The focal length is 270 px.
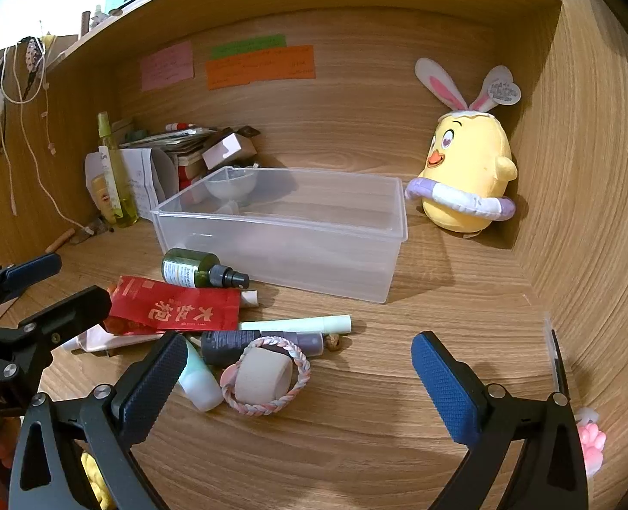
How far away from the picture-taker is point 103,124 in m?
0.303

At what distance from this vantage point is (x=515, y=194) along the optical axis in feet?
0.985

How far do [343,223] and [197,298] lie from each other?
230 mm

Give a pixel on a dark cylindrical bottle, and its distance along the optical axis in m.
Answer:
(225,347), 0.170 m

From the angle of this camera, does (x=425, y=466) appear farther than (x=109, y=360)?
No

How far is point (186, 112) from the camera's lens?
0.444 m

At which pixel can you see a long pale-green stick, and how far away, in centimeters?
(298, 324), 20.6 centimeters

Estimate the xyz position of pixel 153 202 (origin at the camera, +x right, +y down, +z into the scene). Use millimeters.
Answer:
(-267, -89, 380)

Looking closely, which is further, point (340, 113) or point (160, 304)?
point (340, 113)

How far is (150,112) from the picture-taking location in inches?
17.67

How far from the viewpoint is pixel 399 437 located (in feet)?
0.442

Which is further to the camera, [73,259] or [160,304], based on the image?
[73,259]

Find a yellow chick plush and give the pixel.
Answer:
(467, 180)

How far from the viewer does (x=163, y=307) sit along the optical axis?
200 millimetres

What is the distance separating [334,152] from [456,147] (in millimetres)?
223

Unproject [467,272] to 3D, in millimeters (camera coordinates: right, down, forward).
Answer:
(182, 19, 278)

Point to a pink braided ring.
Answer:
(303, 368)

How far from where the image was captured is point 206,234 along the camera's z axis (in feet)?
0.817

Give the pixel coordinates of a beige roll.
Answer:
[263, 378]

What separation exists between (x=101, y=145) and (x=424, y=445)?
22.30 inches

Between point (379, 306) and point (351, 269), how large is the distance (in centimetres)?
4.7

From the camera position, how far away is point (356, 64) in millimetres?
355
